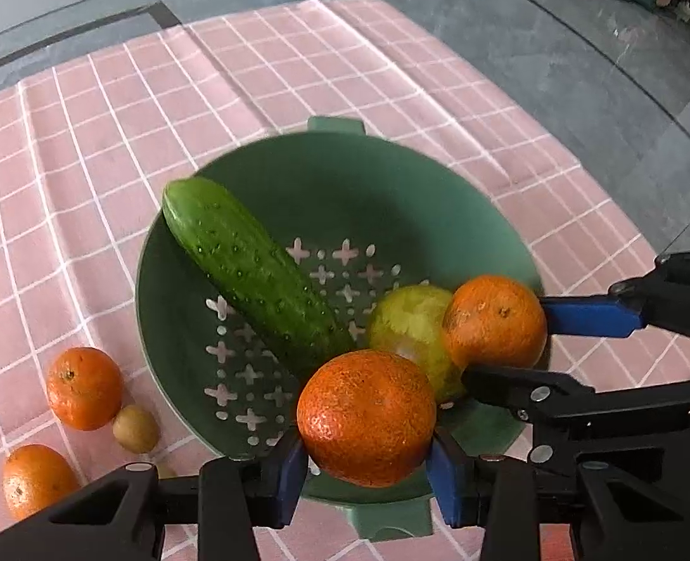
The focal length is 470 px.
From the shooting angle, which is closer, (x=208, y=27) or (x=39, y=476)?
(x=39, y=476)

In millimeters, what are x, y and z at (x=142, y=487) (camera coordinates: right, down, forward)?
(-41, 40, 81)

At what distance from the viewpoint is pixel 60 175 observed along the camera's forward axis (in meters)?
0.31

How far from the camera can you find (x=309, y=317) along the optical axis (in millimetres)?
222

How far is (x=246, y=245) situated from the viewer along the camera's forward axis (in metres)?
0.21

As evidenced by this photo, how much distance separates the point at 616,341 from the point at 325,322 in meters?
0.24

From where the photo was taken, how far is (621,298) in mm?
166

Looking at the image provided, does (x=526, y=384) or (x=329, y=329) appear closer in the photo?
(x=526, y=384)

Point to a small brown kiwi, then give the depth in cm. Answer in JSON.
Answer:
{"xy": [135, 428], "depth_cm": 21.4}

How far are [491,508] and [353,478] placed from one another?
60mm

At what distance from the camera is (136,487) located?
0.266ft

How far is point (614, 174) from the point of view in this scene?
1.18 m

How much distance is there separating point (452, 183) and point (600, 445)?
18.2 centimetres

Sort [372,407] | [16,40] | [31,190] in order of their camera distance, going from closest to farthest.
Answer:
1. [372,407]
2. [31,190]
3. [16,40]

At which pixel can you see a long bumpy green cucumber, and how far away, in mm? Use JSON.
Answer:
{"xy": [248, 269], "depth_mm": 208}

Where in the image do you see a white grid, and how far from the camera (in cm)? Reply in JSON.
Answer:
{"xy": [21, 188], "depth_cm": 29.7}

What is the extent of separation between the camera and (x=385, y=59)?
0.45 m

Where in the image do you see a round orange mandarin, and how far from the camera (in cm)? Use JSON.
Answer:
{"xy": [367, 417], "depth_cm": 12.5}

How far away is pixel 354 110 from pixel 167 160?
0.17m

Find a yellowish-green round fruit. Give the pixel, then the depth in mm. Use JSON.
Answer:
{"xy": [410, 327], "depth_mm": 231}

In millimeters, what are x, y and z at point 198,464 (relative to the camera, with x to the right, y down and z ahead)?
(-78, 94, 226)

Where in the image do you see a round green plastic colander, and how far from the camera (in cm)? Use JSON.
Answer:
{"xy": [344, 175], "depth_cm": 27.6}

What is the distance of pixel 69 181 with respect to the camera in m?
0.31
